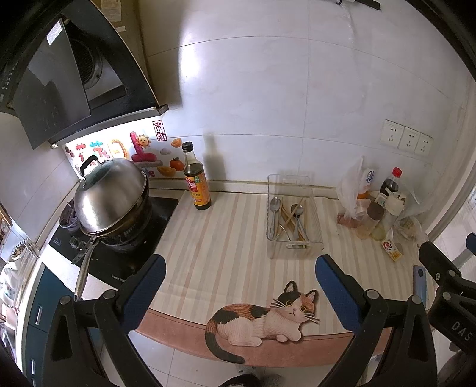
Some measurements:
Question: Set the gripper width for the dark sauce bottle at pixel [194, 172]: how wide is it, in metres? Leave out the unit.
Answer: 0.058

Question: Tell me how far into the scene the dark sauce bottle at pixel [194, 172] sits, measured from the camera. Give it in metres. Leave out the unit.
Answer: 0.519

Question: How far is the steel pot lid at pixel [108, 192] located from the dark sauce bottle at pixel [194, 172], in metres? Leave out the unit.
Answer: 0.260

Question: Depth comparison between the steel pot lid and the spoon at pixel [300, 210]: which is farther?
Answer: spoon

